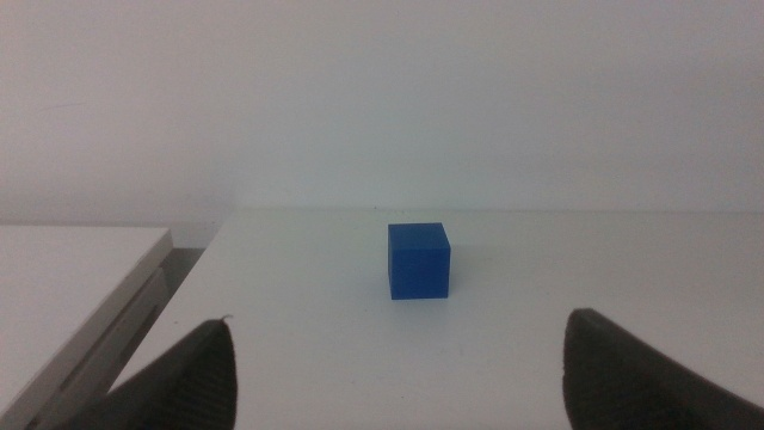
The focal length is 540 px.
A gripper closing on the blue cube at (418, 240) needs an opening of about 5.1cm.
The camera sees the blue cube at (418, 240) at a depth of 45.4cm.
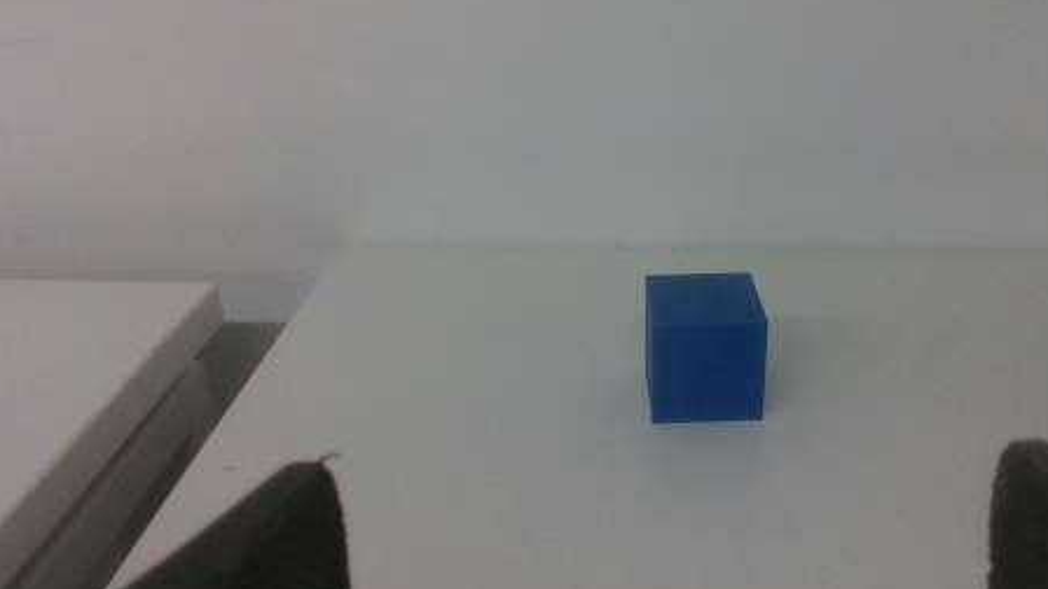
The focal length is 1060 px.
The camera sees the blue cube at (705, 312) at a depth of 44.9cm.
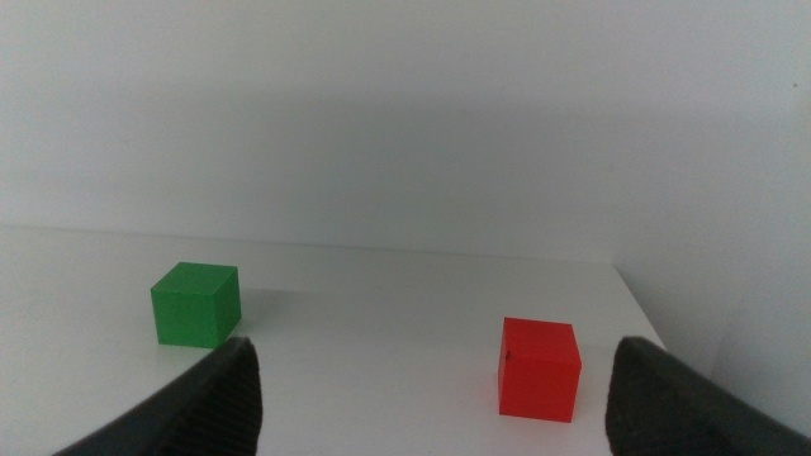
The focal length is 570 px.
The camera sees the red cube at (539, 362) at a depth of 38.4cm.
